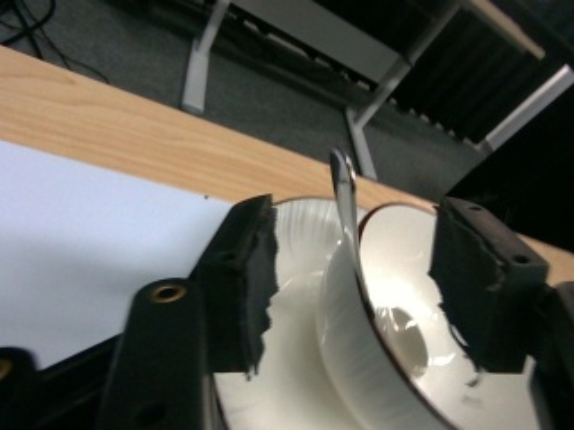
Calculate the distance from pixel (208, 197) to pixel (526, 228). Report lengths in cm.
143.4
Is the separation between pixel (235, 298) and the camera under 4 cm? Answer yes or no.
No.
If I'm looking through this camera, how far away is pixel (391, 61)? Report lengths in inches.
63.2
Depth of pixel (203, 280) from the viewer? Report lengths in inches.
3.0
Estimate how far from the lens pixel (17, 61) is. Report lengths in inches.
9.7
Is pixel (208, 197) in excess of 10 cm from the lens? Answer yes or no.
Yes.
